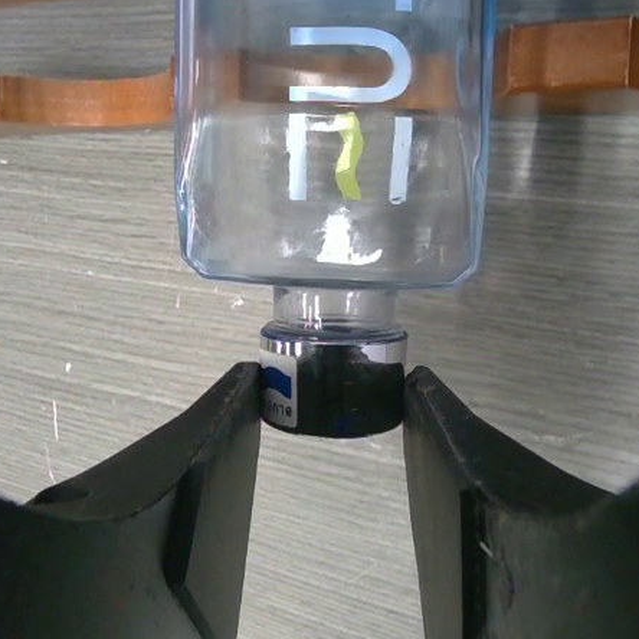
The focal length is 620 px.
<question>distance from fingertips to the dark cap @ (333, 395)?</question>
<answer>I estimate 1.7 cm.</answer>
